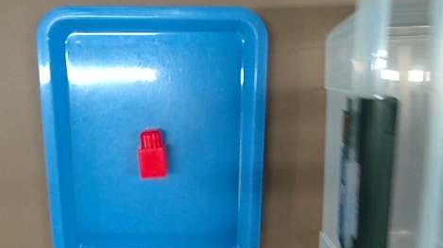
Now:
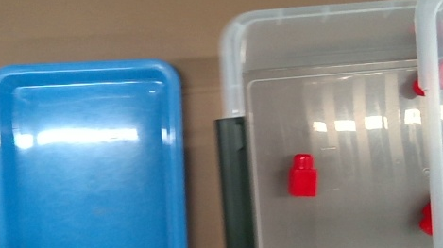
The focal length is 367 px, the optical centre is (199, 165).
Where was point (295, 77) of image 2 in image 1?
[400, 38]
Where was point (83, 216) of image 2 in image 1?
[145, 184]
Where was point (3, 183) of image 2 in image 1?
[58, 145]
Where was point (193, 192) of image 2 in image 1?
[268, 164]
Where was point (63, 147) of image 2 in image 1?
[125, 107]
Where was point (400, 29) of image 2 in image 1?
out of view
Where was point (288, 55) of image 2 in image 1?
[408, 12]
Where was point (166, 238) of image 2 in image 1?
[235, 212]
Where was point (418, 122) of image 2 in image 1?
out of view
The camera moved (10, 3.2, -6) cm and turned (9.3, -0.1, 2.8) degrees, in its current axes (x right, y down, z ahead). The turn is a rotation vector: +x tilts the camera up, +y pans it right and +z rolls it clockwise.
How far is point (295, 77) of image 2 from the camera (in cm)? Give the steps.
Match in image 1: (400, 38)
Lens distortion: small
With the camera's turn undone = (400, 38) rotated by (-9.3, 0.1, -2.8) degrees = (387, 92)
Parallax in x = 387 - 295 = 92 px
Pixels from centre = 387 - 199 = 188 px
Depth = (focal length · move right - pixels from centre · move ahead) / parallax = (367 · 10 - 188 · (-6)) / 92 = (3670 - (-1128)) / 92 = 4798 / 92 = 52.2 cm
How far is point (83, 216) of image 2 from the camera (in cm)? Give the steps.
Match in image 1: (145, 184)
Lens distortion: small
With the camera's turn undone = (145, 184) rotated by (-9.3, 0.1, -2.8) degrees = (147, 247)
Parallax in x = 147 - 83 = 64 px
Pixels from centre = 147 - 199 = -52 px
Depth = (focal length · move right - pixels from centre · move ahead) / parallax = (367 · 10 - (-52) · (-6)) / 64 = (3670 - 312) / 64 = 3358 / 64 = 52.5 cm
